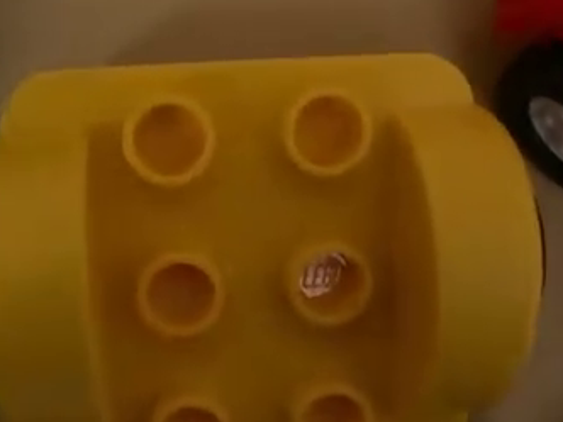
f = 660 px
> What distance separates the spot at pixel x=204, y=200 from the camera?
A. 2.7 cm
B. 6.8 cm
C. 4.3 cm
B
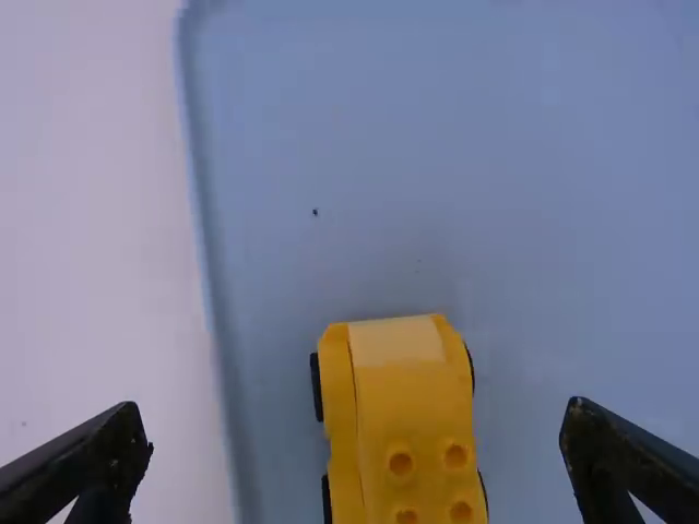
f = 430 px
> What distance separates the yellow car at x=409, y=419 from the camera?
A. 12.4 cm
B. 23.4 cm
A
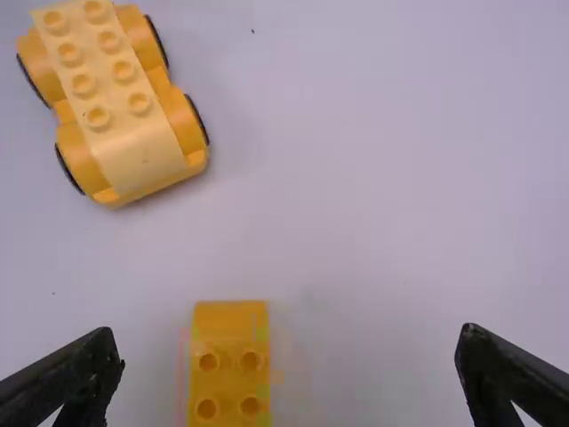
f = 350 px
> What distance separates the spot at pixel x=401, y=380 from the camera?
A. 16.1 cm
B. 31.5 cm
A
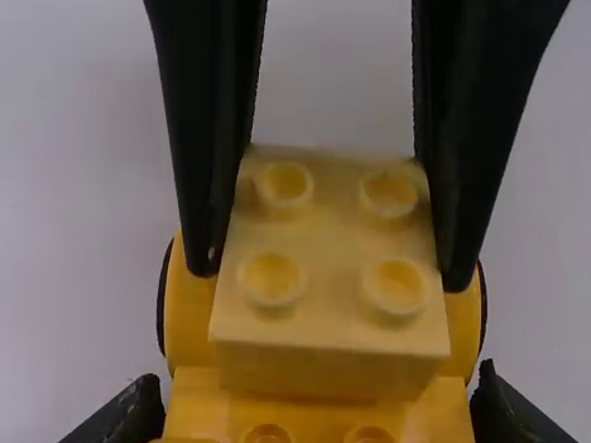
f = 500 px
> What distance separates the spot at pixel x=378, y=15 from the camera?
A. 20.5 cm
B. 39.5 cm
A
